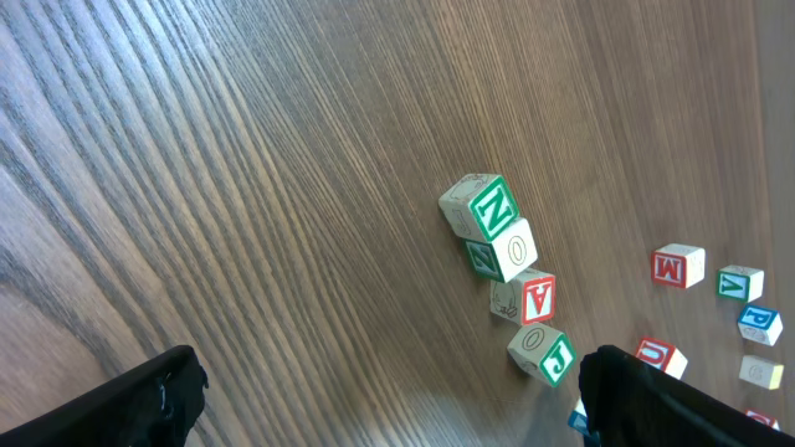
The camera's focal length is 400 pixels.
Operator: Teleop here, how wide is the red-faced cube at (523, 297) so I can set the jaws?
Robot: 4.1 centimeters
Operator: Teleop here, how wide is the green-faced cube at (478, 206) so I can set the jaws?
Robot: 4.0 centimeters
